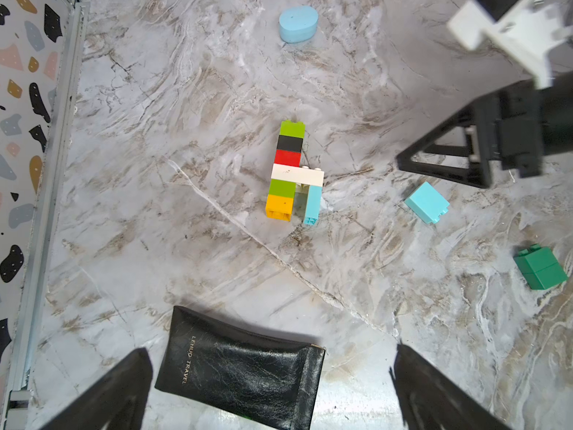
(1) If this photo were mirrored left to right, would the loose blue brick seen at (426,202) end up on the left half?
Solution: yes
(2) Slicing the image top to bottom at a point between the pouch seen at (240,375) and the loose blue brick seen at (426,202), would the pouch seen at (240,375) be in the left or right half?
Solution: left
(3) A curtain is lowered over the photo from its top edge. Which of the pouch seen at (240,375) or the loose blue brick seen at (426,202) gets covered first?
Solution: the loose blue brick
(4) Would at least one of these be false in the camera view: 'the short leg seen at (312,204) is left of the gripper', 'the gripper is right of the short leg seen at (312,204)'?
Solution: yes
